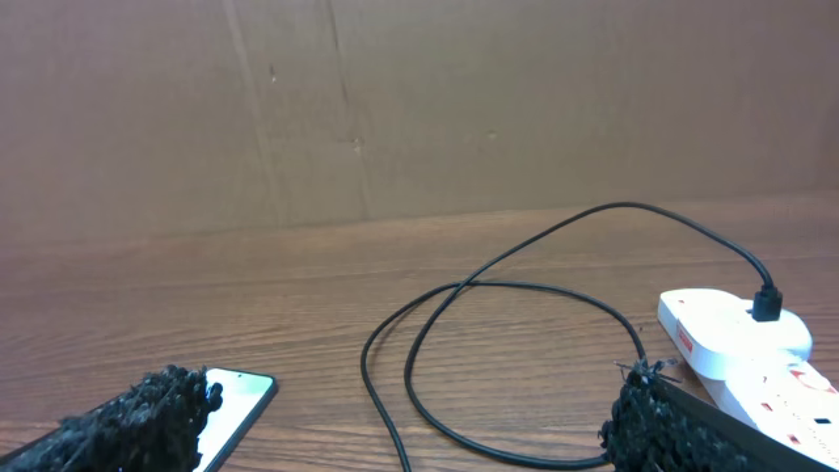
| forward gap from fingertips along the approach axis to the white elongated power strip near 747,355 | 142 millimetres. |
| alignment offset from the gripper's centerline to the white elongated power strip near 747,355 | 211 millimetres to the right and 111 millimetres down. |
